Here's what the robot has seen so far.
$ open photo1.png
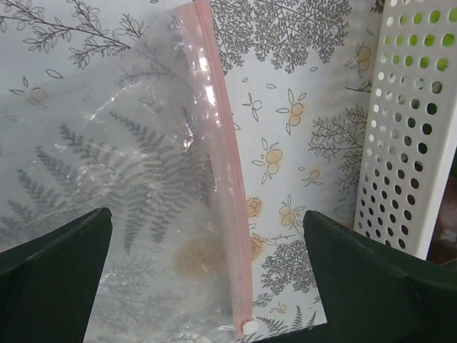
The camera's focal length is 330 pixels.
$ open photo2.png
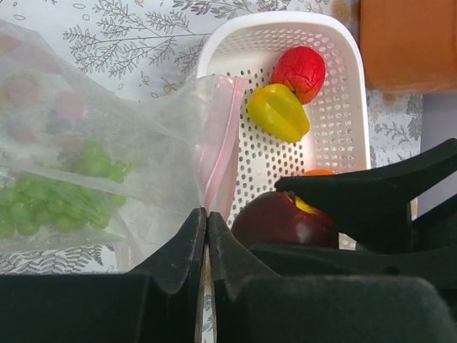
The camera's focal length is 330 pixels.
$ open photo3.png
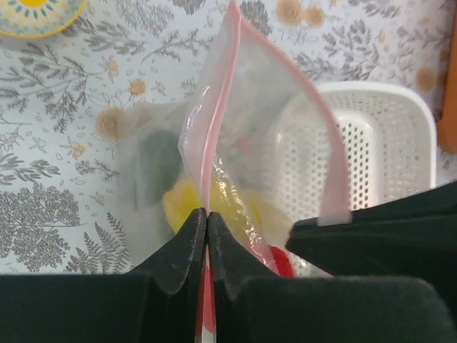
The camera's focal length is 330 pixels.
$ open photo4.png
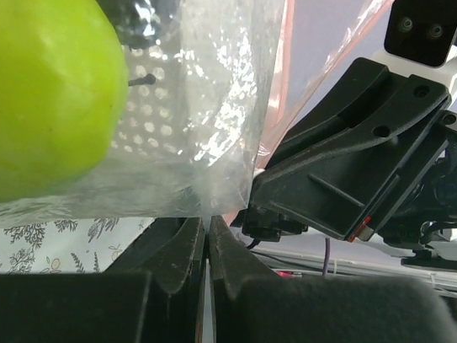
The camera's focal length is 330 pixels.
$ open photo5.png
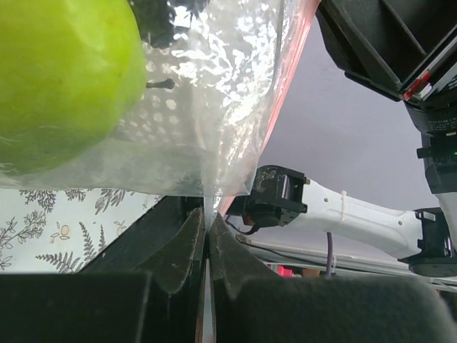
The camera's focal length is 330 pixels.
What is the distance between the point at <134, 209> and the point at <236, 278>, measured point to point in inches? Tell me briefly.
Somewhere around 10.2 inches.
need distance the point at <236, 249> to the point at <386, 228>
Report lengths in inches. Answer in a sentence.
My estimate is 18.2 inches.
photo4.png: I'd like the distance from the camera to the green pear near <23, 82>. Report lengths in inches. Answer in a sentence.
The camera is 2.4 inches from the green pear near <23, 82>.
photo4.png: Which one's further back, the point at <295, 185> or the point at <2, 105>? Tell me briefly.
The point at <295, 185>.
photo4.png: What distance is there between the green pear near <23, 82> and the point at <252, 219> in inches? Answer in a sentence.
It comes to 16.6 inches.
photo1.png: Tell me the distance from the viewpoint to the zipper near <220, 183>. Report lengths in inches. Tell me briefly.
9.3 inches, roughly.
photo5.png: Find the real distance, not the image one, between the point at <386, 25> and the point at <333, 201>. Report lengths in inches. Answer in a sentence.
It's about 13.0 inches.
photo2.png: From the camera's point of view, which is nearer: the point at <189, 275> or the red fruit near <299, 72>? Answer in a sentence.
Pretty sure it's the point at <189, 275>.
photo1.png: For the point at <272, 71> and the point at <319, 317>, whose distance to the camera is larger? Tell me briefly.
The point at <319, 317>, I'd say.
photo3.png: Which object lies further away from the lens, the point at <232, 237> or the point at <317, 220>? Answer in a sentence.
It would be the point at <317, 220>.
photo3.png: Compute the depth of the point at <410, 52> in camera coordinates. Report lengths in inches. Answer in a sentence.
Its depth is about 21.3 inches.
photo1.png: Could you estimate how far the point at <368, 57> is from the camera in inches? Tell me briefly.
9.4 inches from the camera.
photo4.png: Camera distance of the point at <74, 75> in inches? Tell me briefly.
About 2.6 inches from the camera.
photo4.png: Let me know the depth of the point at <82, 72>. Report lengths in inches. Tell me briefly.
2.7 inches from the camera.
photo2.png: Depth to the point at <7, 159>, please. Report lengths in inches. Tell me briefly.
Around 11.4 inches.
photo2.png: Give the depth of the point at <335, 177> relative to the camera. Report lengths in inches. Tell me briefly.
9.3 inches or so.
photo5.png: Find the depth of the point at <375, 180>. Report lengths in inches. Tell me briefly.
Roughly 29.6 inches from the viewpoint.
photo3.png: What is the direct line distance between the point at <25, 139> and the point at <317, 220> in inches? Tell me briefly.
Close to 13.9 inches.
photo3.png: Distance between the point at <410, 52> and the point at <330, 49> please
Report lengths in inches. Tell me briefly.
roughly 5.9 inches
